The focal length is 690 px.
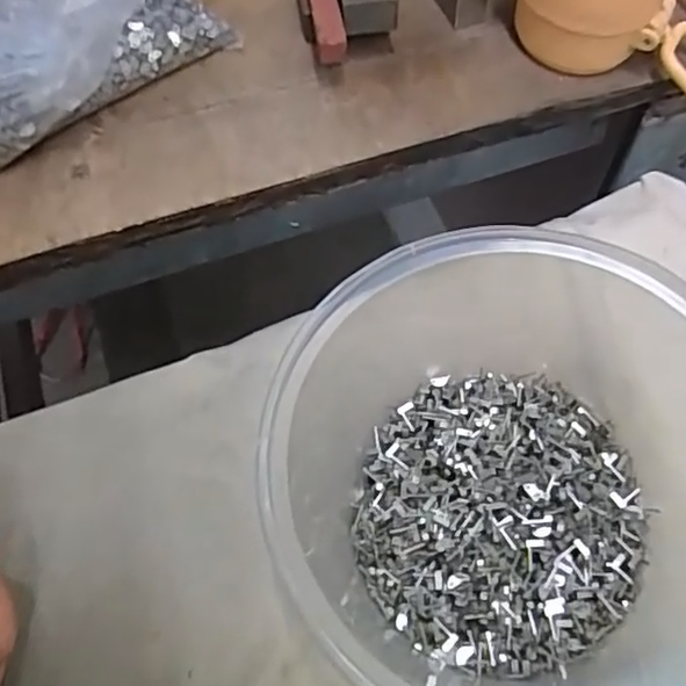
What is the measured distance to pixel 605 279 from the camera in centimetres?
22.5

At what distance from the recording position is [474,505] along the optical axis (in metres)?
0.23

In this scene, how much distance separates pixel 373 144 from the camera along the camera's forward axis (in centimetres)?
29.1

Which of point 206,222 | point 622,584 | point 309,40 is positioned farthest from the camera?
point 309,40

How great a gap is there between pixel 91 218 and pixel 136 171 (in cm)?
2.8

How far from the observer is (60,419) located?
279 millimetres

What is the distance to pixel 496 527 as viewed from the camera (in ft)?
0.74

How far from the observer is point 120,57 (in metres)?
0.29

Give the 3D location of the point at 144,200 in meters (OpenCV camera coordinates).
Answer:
(-0.077, -0.057, 0.279)

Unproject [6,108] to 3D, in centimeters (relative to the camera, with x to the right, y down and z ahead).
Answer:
(-12.9, -9.1, 27.8)

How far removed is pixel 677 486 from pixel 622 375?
4.1cm

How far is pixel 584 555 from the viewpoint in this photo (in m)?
0.22

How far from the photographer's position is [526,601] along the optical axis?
0.22m

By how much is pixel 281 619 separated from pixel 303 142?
18.7 cm

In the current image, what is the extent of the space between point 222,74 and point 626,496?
245 mm

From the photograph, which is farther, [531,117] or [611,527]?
[531,117]

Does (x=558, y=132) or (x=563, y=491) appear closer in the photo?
(x=563, y=491)

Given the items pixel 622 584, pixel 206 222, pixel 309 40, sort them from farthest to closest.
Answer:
pixel 309 40 > pixel 206 222 > pixel 622 584

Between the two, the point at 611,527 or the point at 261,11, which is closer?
the point at 611,527

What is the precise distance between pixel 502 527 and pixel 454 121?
169mm

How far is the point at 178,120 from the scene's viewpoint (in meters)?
0.30

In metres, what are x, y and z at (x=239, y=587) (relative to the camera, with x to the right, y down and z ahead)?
(-0.033, 0.079, 0.232)

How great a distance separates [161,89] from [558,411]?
21.7 centimetres
